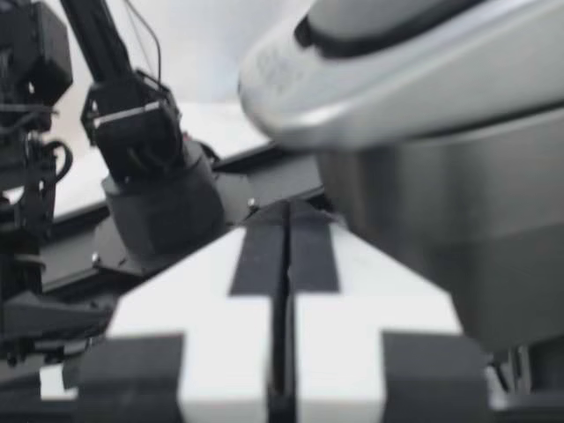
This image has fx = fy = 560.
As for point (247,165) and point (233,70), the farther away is point (233,70).
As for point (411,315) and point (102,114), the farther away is point (102,114).
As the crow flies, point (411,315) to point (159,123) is 50.6 centimeters.
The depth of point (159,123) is 54.5 centimeters.
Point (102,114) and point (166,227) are 12.8 centimeters apart.
